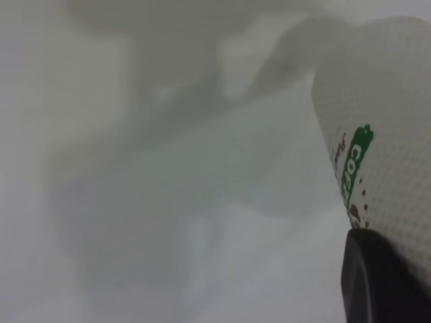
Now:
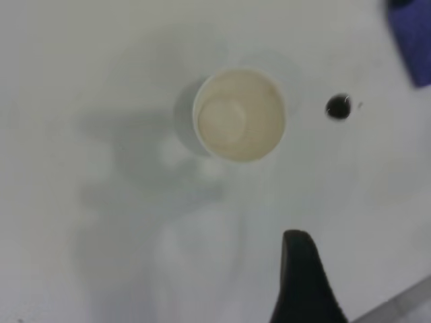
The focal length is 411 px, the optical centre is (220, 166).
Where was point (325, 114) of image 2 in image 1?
out of view
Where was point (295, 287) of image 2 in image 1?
on the gripper
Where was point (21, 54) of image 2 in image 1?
out of view
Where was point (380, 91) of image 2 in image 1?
out of view
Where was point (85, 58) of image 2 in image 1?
out of view
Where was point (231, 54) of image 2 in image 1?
out of view
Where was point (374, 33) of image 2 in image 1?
out of view
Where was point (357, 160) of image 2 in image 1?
out of view
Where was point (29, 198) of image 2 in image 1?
out of view
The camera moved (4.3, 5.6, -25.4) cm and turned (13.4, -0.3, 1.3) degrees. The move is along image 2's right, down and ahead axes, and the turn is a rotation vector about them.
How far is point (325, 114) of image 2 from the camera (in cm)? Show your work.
In image 1: out of view, so can't triangulate
Depth by eye ≈ 52.5 cm
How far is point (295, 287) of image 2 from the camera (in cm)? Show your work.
In image 1: it moves with the camera, so can't triangulate
Depth by eye ≈ 9.3 cm
